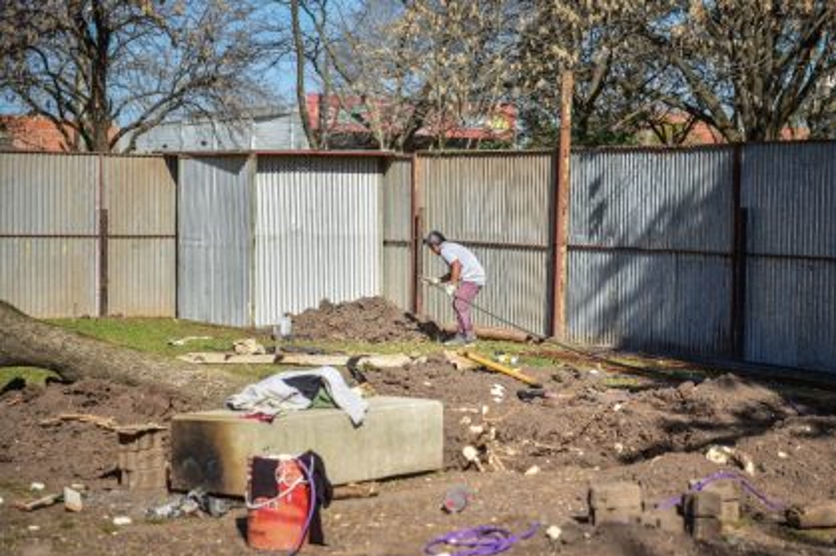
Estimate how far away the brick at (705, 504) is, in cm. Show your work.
Opposite edges: (684, 504), (722, 504)
Actual span ≈ 24.0 cm
Apparent span = 722 - 684 = 38 px
Focal length ≈ 1400 px
Depth = focal length · actual span / apparent span = 1400 · 24.0 / 38 = 884.2 cm
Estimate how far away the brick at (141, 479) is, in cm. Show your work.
Opposite edges: (119, 479), (167, 478)
Actual span ≈ 37.4 cm
Apparent span = √((167 - 119)² + (479 - 478)²) = 48 px
Depth = focal length · actual span / apparent span = 1400 · 37.4 / 48 = 1090.8 cm
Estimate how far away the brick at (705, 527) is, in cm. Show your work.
Opposite edges: (687, 528), (723, 528)
Actual span ≈ 22.9 cm
Apparent span = 723 - 687 = 36 px
Depth = focal length · actual span / apparent span = 1400 · 22.9 / 36 = 890.6 cm
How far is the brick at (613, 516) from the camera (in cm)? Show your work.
Opposite edges: (590, 517), (642, 515)
Actual span ≈ 33.7 cm
Apparent span = √((642 - 590)² + (517 - 515)²) = 52 px
Depth = focal length · actual span / apparent span = 1400 · 33.7 / 52 = 907.3 cm
